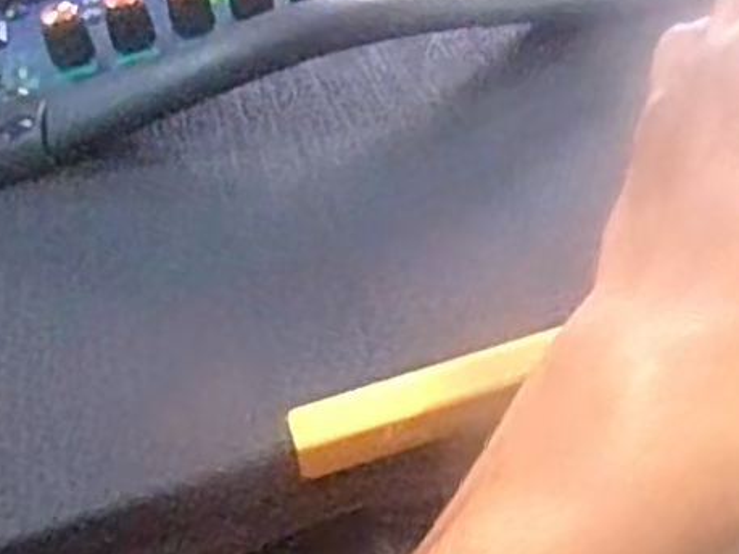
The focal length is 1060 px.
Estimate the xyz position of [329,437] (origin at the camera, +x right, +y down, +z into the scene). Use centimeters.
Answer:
(-0.7, 3.1, 21.0)

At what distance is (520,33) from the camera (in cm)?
30.6

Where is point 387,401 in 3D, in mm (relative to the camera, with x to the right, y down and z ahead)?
(4, 24, 214)

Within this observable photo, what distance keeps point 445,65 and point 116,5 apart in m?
0.12

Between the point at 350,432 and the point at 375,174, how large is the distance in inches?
3.24

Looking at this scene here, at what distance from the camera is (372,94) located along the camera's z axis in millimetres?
296

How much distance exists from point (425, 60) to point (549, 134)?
0.168 feet

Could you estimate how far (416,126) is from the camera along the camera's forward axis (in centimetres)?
28.3

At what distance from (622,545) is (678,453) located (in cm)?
1.6

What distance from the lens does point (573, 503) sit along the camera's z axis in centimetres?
16.8

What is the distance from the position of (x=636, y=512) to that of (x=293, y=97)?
0.566 feet

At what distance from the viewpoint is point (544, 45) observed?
0.981 feet

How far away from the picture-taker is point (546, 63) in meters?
0.29

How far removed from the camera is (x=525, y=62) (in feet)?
0.97

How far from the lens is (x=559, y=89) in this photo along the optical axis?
28.5cm

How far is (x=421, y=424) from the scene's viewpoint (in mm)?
214

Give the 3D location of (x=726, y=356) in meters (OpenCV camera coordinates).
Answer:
(0.055, 0.012, 0.163)
